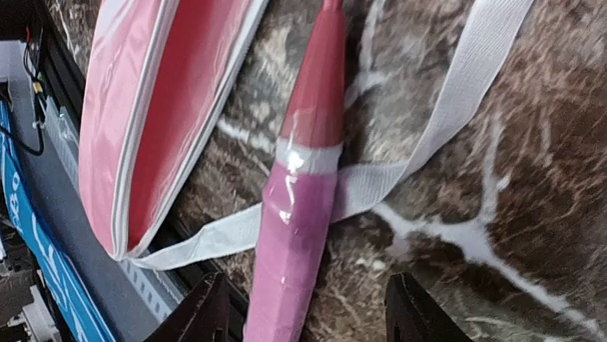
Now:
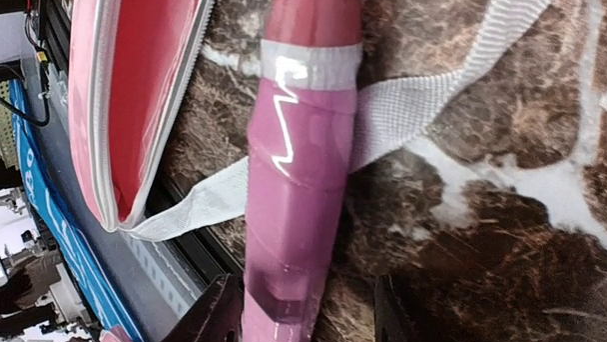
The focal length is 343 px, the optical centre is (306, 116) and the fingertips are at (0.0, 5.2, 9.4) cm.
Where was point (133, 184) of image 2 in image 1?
[144, 222]
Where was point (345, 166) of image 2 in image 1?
[328, 220]
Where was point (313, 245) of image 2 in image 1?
[305, 273]
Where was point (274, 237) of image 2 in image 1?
[279, 268]
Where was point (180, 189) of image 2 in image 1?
[186, 227]
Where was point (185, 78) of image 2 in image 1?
[202, 143]
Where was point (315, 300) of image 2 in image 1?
[302, 315]
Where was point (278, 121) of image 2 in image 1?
[287, 193]
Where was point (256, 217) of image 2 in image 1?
[265, 254]
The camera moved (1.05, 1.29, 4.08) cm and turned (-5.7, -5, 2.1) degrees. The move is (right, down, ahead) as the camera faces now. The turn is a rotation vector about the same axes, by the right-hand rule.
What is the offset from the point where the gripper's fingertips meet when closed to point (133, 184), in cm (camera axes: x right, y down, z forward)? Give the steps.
Same point in image 1: (144, 222)
Lens distortion: large, but it has little effect on this depth
Corrected for the turn = (144, 222) rotated by (5.7, 5, -2.1) degrees = (186, 188)
Disparity in x = 186 - 133 = 53 px
Pixels from centre = 186 - 306 = -120 px
Depth = (focal length · move right - pixels from centre · move ahead) / disparity = (343 · 1.05 - (-120) · 4.08) / 53 = (360.15 - (-489.6)) / 53 = 849.75 / 53 = 16.0 cm
Right of the camera ≈ -9.0 cm
Down from the camera ≈ 3.5 cm
From the fingertips = (right, down, depth) - fingertips = (-9.0, 3.5, 16.0) - (0.0, 5.2, 9.4) = (-9.0, -1.7, 6.6) cm
Is that point where the fingertips would close? no
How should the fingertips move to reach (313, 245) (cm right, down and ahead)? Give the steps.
Same point in image 1: (305, 273)
Lens distortion: small
Corrected for the turn = (305, 273) rotated by (5.7, 5, -2.1) degrees = (339, 233)
Disparity in x = 339 - 313 = 26 px
Pixels from centre = 339 - 306 = 33 px
Depth = (focal length · move right - pixels from centre · move ahead) / disparity = (343 · 1.05 - 33 · 4.08) / 26 = (360.15 - 134.64) / 26 = 225.51 / 26 = 8.7 cm
Right of the camera = (x - centre x) · depth / focal length = (313 - 306) · 8.7 / 343 = 0.2 cm
Down from the camera = (y - centre y) · depth / focal length = (245 - 116) · 8.7 / 343 = 3.3 cm
From the fingertips = (right, down, depth) - fingertips = (0.2, 3.3, 8.7) - (0.0, 5.2, 9.4) = (0.2, -1.9, -0.7) cm
Is that point where the fingertips would close? no
